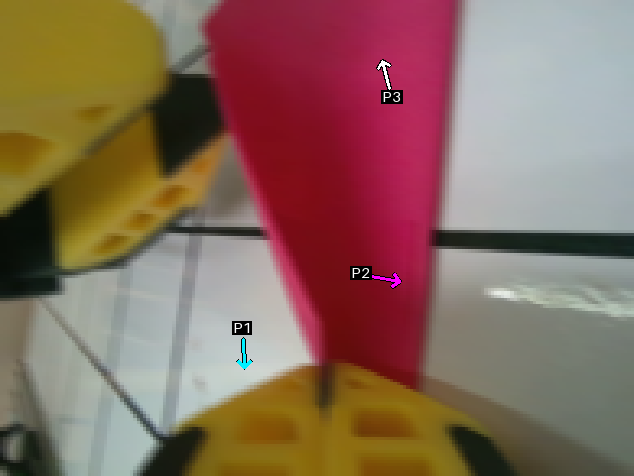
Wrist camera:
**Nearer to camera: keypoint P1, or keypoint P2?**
Keypoint P2.

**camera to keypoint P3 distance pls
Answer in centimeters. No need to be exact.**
11 cm.

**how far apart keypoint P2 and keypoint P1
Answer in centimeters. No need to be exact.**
7 cm.

